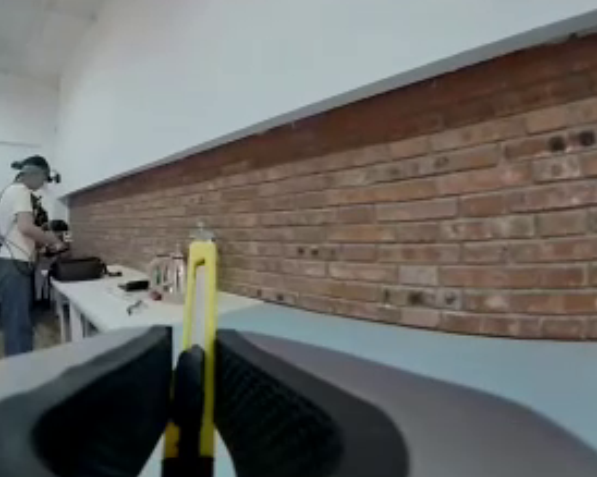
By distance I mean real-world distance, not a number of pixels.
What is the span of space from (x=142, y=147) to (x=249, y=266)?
3.076ft

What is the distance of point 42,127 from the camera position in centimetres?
297.4

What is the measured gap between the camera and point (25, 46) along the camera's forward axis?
2235 mm

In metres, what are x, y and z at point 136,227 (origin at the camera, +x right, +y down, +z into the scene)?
(-1.075, -0.048, 2.053)

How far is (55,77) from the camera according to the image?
117.82 inches

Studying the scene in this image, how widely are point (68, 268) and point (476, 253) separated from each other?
1.827 meters

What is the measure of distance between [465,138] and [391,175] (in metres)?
0.222

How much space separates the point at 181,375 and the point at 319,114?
1.089m

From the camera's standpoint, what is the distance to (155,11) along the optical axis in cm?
146.7

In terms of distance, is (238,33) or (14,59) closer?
(238,33)

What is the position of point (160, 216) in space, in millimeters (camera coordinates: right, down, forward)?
(-795, -112, 1819)

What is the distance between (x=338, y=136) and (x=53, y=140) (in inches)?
146.59

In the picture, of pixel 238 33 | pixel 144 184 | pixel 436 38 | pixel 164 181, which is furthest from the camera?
pixel 144 184

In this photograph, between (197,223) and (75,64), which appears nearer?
(197,223)

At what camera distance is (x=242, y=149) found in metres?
1.333

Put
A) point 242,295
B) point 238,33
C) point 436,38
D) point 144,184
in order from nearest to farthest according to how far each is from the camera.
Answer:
point 436,38
point 238,33
point 242,295
point 144,184

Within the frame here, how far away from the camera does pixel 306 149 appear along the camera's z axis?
113.7cm

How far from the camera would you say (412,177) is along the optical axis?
0.925 m

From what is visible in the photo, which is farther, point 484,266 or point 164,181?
point 164,181

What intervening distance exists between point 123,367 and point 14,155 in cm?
423.6

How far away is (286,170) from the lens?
47.27 inches

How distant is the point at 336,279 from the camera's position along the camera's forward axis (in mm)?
1108

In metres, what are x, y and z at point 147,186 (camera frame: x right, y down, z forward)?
(-0.942, -0.316, 1.921)
